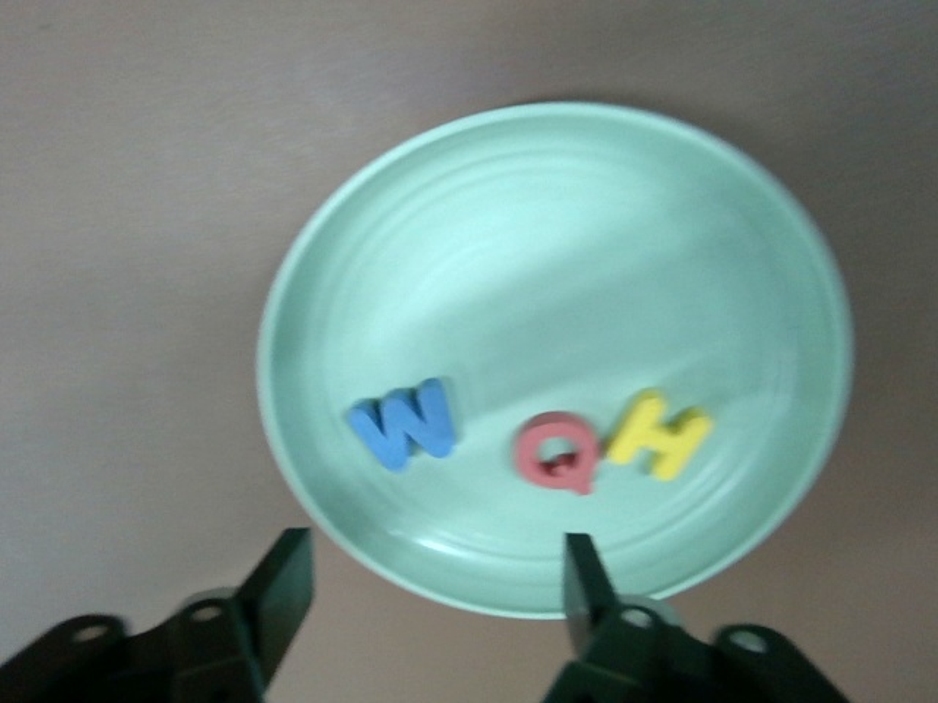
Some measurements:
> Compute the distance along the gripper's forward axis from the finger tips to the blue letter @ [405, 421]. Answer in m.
Roughly 0.055 m.
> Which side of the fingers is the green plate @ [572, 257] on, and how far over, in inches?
For the green plate @ [572, 257]: 1.7 in right.
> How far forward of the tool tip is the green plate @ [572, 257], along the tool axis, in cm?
3.7 cm more.
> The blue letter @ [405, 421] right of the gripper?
nope
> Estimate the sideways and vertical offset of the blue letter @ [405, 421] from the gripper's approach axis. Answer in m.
Move the gripper 0.016 m left and 0.034 m up.
